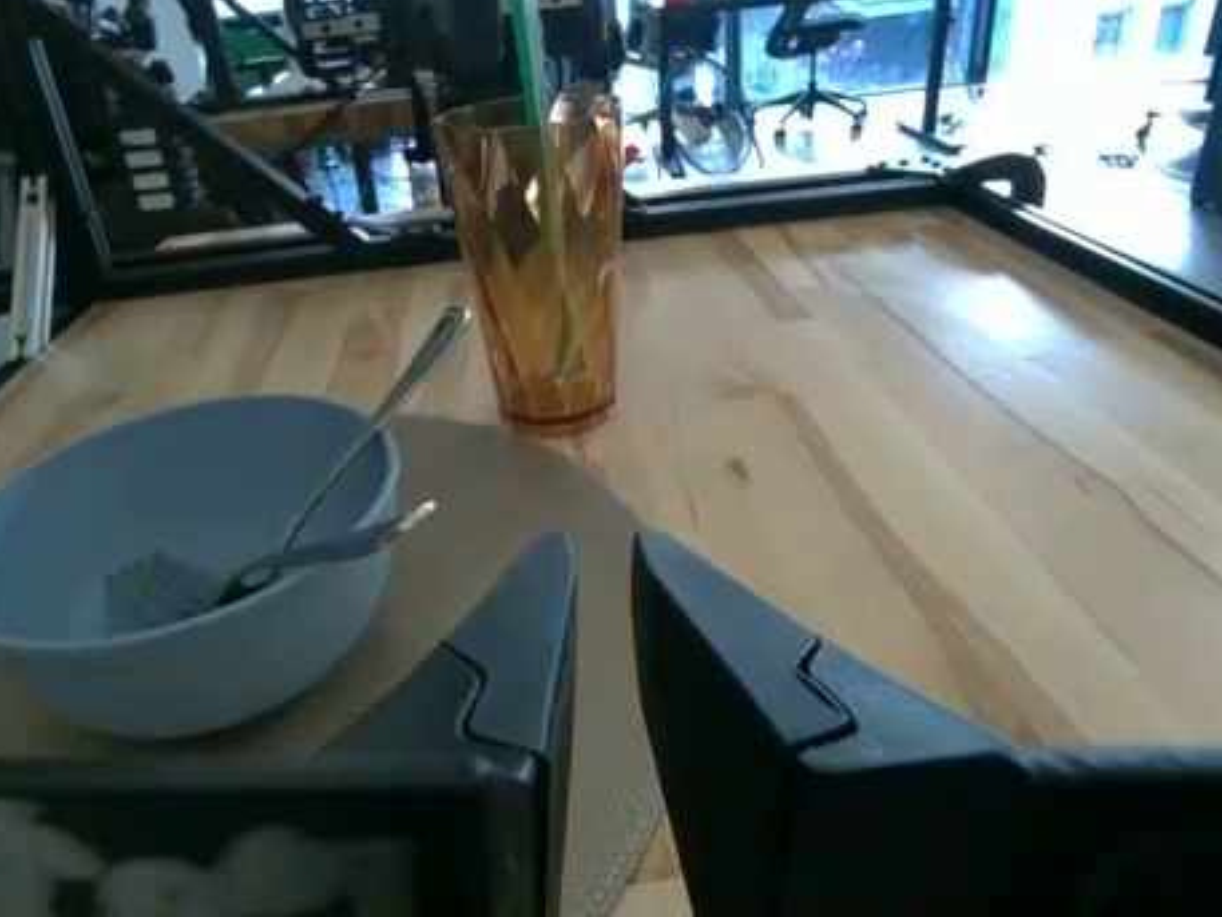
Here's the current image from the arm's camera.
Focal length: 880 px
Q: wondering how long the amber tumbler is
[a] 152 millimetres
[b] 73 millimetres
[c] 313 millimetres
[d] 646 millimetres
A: [a]
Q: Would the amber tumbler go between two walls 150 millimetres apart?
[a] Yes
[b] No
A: [a]
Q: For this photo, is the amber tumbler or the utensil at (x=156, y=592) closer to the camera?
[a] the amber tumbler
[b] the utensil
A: [b]
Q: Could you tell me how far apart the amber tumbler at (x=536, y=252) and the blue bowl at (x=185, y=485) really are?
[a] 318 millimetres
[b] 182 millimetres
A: [b]
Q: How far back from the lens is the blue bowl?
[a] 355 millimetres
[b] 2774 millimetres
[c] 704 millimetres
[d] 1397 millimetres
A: [a]
